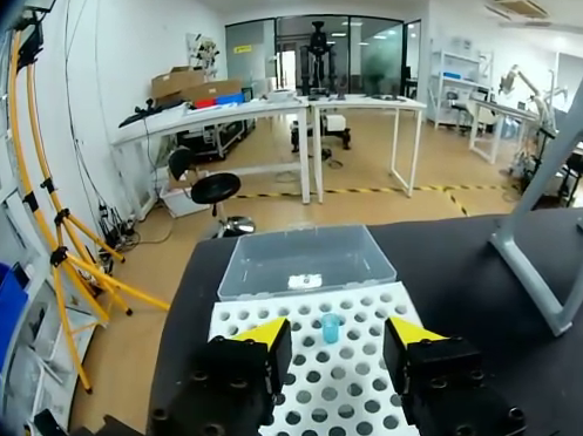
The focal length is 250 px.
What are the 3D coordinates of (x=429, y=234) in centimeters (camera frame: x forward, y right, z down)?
(28.3, 17.6, 2.1)

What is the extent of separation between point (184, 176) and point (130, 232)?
27.02 inches

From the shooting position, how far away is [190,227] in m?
1.77

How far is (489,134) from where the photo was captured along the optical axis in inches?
130.06

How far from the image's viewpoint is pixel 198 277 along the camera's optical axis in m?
0.27

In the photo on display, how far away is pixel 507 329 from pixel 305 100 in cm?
164.0

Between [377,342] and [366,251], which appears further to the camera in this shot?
[366,251]

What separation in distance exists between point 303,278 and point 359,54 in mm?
5806

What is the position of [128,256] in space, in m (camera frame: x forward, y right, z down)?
(1.557, -1.234, 0.261)

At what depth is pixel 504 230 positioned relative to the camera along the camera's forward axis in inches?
8.91

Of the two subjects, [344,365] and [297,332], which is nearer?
[344,365]

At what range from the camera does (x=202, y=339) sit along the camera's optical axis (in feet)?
0.66

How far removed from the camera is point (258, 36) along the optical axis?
4.43 meters

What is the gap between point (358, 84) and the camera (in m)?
4.90

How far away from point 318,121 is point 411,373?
5.310 ft

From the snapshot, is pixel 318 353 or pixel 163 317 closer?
pixel 318 353

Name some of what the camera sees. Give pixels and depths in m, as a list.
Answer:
- perforated tip box (312, 402): 0.097 m

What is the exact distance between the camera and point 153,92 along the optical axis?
2.25 m
